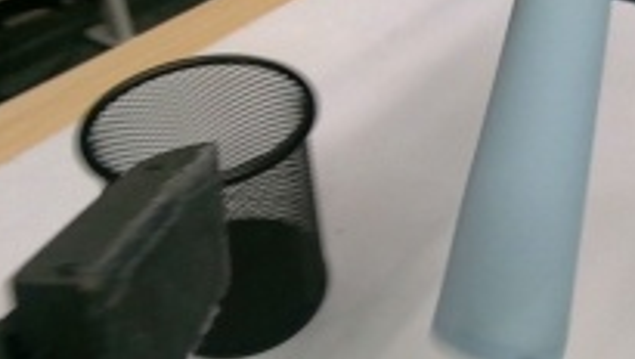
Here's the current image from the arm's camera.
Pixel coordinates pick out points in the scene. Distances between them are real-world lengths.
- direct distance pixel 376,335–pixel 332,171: 11.7 centimetres
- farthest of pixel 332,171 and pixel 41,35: pixel 41,35
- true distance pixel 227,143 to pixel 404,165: 11.6 centimetres
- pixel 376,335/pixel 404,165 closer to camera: pixel 376,335
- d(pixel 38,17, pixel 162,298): 225.4 centimetres
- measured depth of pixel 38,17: 212.2 centimetres
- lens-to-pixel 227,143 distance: 31.3 centimetres
